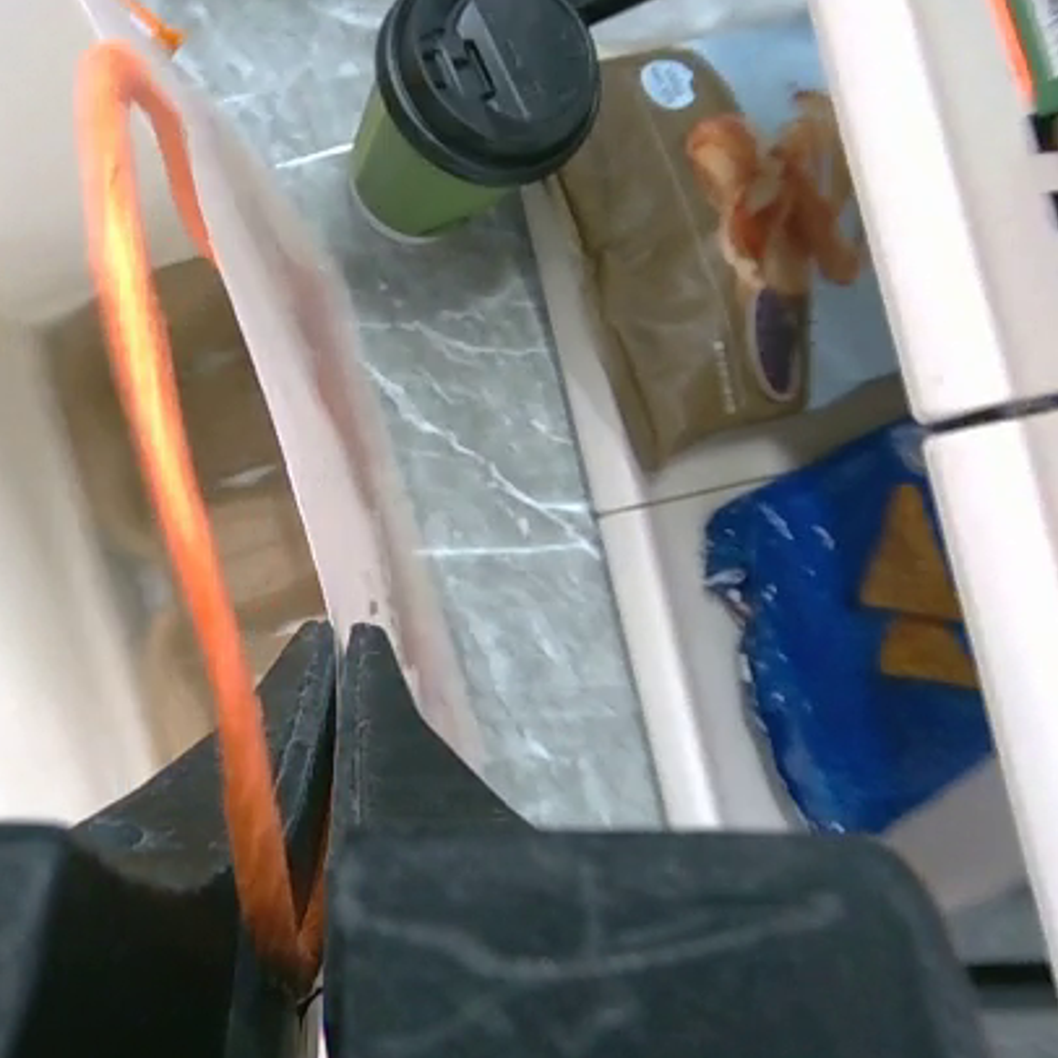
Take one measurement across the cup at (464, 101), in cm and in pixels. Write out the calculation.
Physical size ≈ 8.4 cm
Endpoints: (376, 82), (590, 129)
Size in the image = √((590 - 376)² + (129 - 82)²) = 219 px
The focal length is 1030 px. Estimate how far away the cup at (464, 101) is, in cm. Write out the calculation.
Distance from the camera = focal length · physical size / size in the image = 1030 · 8.4 / 219 = 39.5 cm
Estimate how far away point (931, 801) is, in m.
0.477
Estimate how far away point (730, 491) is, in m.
0.497
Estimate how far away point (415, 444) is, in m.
0.483
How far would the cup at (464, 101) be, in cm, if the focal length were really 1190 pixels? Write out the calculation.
Distance from the camera = focal length · physical size / size in the image = 1190 · 8.4 / 219 = 45.6 cm
